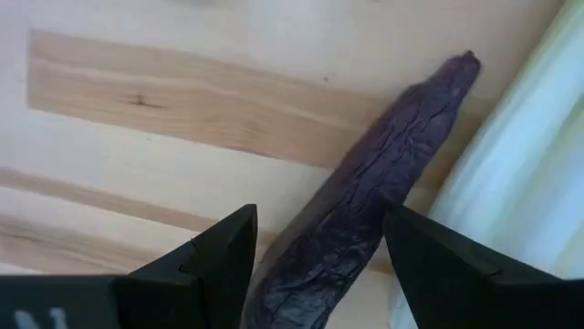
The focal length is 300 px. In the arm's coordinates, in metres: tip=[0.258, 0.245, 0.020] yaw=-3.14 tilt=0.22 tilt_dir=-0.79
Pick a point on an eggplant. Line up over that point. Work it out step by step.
Eggplant: at (383, 174)
Where the gripper would land: (322, 216)
Offset right in the picture ~ 0.022 m
Offset up in the picture ~ 0.016 m
Picture right, in the arm's axes = (cos(yaw), sin(yaw)) = (cos(-3.14), sin(-3.14)) = (-1.000, -0.002)
Picture up, in the arm's axes = (-sin(yaw), cos(yaw)) = (0.002, -1.000)
Move = offset right * picture right + offset up * picture up = 0.022 * (-1.000, -0.002) + 0.016 * (0.002, -1.000) = (-0.022, -0.016) m
Goal = tip + move = (0.258, 0.245) + (-0.022, -0.016) = (0.236, 0.229) m
Length of the move = sqrt((-0.022)**2 + (-0.016)**2) = 0.027 m
Already lined up (within 0.02 m)? 0.027 >= 0.02, so no
